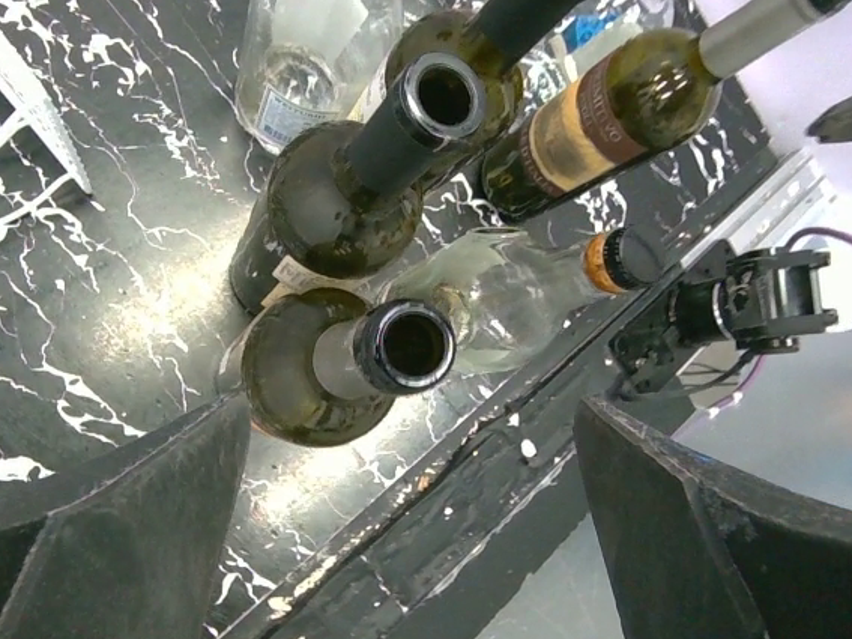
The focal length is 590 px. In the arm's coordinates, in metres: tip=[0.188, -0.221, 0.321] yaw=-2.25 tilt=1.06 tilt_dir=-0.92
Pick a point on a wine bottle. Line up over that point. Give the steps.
Wine bottle: pixel (320, 364)
Where the gripper would land: (311, 413)
Gap right in the picture ~ -0.004 m
Gap up in the picture ~ 0.018 m
Picture right, in the arm's axes = (cos(yaw), sin(yaw)) = (cos(-2.25), sin(-2.25)) = (-0.628, -0.778)
Picture up, in the arm's axes = (-sin(yaw), cos(yaw)) = (0.778, -0.628)
Move = gap right * picture right + gap up * picture up = -0.004 * (-0.628, -0.778) + 0.018 * (0.778, -0.628) = (0.017, -0.008) m
Target = tip + move = (0.188, -0.221) + (0.017, -0.008) = (0.205, -0.229) m
Distance to move = sqrt(0.017**2 + (-0.008)**2) = 0.019 m
Lined up before moving (within 0.02 m)? 0.019 < 0.02, so yes
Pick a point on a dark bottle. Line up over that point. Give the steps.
Dark bottle: pixel (492, 39)
Where the gripper would land: (311, 413)
Gap right in the picture ~ 0.064 m
Gap up in the picture ~ 0.161 m
Picture right, in the arm's axes = (cos(yaw), sin(yaw)) = (cos(-2.25), sin(-2.25)) = (-0.628, -0.778)
Picture up, in the arm's axes = (-sin(yaw), cos(yaw)) = (0.778, -0.628)
Move = gap right * picture right + gap up * picture up = 0.064 * (-0.628, -0.778) + 0.161 * (0.778, -0.628) = (0.085, -0.151) m
Target = tip + move = (0.188, -0.221) + (0.085, -0.151) = (0.273, -0.372) m
Distance to move = sqrt(0.085**2 + (-0.151)**2) = 0.173 m
Lined up before moving (within 0.02 m)? 0.173 >= 0.02, so no
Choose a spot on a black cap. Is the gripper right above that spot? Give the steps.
Black cap: pixel (634, 254)
Where the gripper would land: (311, 413)
Gap right in the picture ~ 0.124 m
Gap up in the picture ~ 0.068 m
Picture right, in the arm's axes = (cos(yaw), sin(yaw)) = (cos(-2.25), sin(-2.25)) = (-0.628, -0.778)
Picture up, in the arm's axes = (-sin(yaw), cos(yaw)) = (0.778, -0.628)
Move = gap right * picture right + gap up * picture up = 0.124 * (-0.628, -0.778) + 0.068 * (0.778, -0.628) = (-0.025, -0.139) m
Target = tip + move = (0.188, -0.221) + (-0.025, -0.139) = (0.163, -0.360) m
Distance to move = sqrt((-0.025)**2 + (-0.139)**2) = 0.141 m
Lined up (within 0.02 m)? 0.141 >= 0.02, so no
